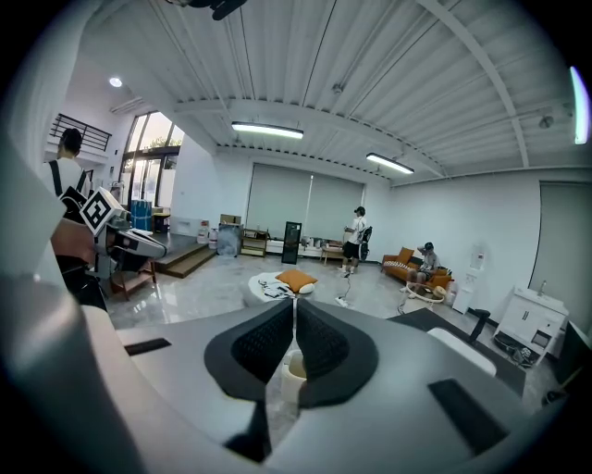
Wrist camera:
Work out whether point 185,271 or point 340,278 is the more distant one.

point 340,278

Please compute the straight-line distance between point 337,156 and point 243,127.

242 cm

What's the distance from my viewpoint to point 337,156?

332 cm

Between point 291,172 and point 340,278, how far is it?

311 cm

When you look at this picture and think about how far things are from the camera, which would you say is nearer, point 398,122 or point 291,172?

point 398,122

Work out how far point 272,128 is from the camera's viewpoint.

184 cm

